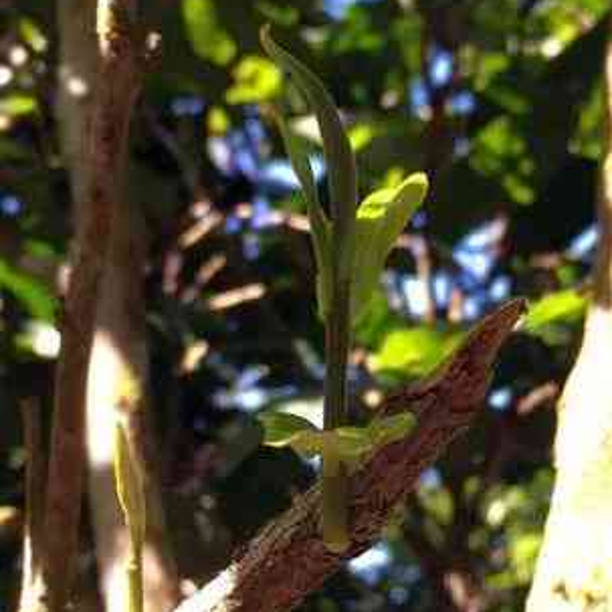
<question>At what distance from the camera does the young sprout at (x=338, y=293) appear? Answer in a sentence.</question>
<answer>I'd say 0.451 m.</answer>
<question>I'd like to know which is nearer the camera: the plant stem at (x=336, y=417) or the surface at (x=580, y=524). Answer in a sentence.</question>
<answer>The plant stem at (x=336, y=417) is closer.</answer>
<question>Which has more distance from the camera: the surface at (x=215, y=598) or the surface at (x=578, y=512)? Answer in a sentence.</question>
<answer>The surface at (x=578, y=512) is the more distant one.</answer>
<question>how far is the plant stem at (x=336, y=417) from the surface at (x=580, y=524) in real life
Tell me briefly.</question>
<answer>Around 0.214 m.</answer>
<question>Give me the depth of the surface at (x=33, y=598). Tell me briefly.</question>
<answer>Around 0.613 m.</answer>
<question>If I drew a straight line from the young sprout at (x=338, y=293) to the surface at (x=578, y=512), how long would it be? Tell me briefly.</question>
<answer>approx 0.218 m</answer>
